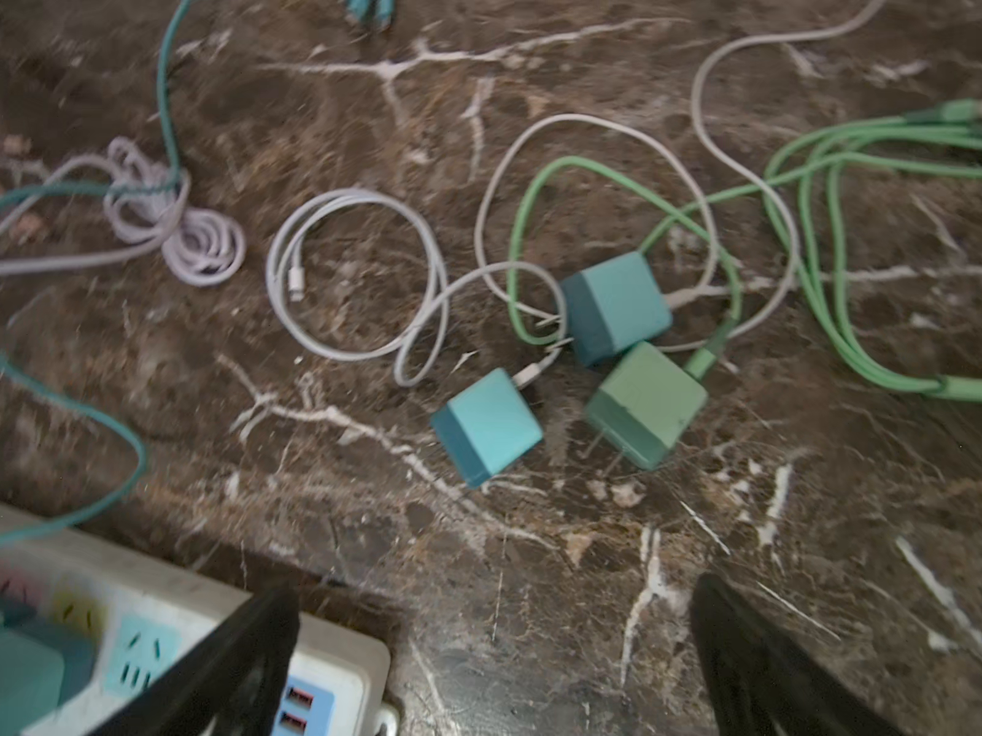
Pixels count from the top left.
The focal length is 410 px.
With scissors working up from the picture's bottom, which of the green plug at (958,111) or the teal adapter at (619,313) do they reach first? the teal adapter
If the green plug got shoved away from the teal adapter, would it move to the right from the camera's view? yes
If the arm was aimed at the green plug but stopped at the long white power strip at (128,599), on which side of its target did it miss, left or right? left
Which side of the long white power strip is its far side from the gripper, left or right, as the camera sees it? left
